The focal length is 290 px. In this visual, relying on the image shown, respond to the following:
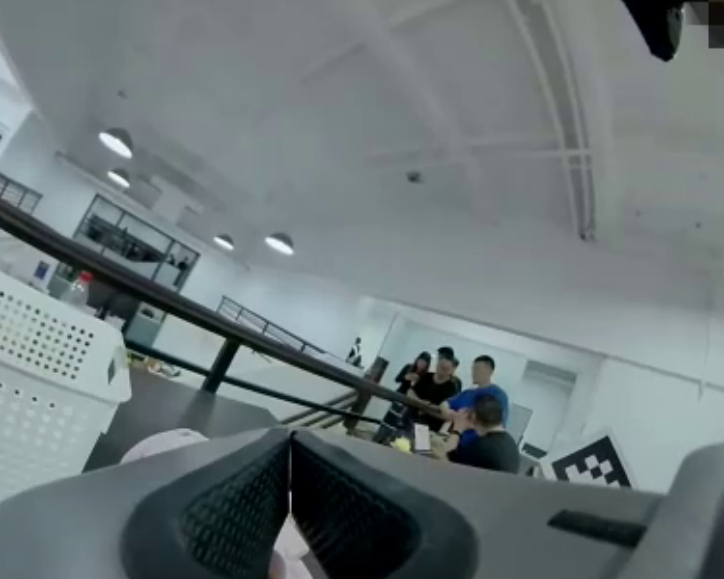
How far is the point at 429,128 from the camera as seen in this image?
3.041m

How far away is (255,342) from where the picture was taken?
1142 mm

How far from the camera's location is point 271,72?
2.812m

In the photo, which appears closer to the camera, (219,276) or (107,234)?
(107,234)

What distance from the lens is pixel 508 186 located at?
131.13 inches

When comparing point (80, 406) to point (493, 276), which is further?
point (493, 276)

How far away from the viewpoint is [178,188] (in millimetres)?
5520

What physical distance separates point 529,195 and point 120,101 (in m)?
6.292

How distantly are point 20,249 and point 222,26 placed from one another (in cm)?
706.0

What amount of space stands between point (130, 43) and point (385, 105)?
3448 mm

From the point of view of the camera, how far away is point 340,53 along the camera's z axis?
96.77 inches

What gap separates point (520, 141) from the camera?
2738mm

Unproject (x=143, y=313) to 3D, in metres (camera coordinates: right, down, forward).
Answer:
(-6.410, 0.756, 7.107)

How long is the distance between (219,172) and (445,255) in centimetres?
431.6

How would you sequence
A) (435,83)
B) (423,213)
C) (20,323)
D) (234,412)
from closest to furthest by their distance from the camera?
(20,323) → (234,412) → (435,83) → (423,213)

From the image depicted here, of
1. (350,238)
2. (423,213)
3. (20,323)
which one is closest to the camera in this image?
(20,323)

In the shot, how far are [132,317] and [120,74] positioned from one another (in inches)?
249.16

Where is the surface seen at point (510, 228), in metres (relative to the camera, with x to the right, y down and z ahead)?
(2.057, -0.813, 3.955)

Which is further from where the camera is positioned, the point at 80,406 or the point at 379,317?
the point at 379,317

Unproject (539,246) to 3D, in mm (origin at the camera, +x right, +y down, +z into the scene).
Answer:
(2306, -542, 3665)

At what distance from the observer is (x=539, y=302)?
343.5 centimetres

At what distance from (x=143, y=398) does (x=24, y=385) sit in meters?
0.579

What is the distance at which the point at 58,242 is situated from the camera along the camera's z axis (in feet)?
1.897
